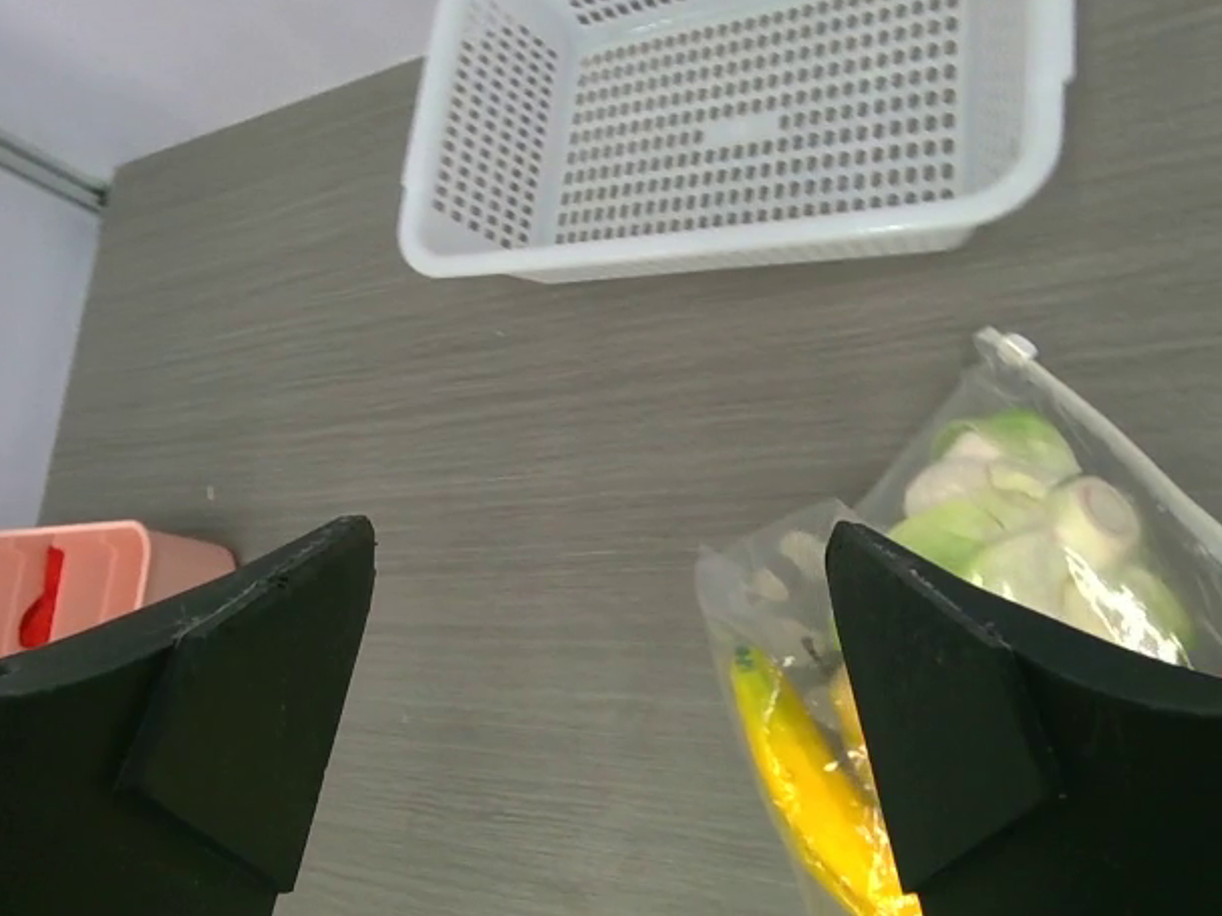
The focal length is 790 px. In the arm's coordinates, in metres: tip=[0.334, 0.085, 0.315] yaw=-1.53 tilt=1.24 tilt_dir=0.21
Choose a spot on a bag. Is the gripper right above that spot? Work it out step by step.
Bag: pixel (1051, 532)
Spot straight below the gripper: (867, 641)
Offset right in the image ≈ 0.086 m
Offset up in the image ≈ 0.032 m
Image right, in the arm's axes = (cos(yaw), sin(yaw)) = (cos(-1.53), sin(-1.53)) = (0.041, -0.999)
Image up, in the arm's axes = (-sin(yaw), cos(yaw)) = (0.999, 0.041)
Move = offset right × image right + offset up × image up = 0.086 × (0.041, -0.999) + 0.032 × (0.999, 0.041) = (0.035, -0.085) m
New position = tip + move = (0.334, 0.085) + (0.035, -0.085) = (0.369, 0.000) m
Length of the move = √(0.035² + (-0.085)²) = 0.092 m
Lined up (within 0.02 m)? 0.092 ≥ 0.02, so no
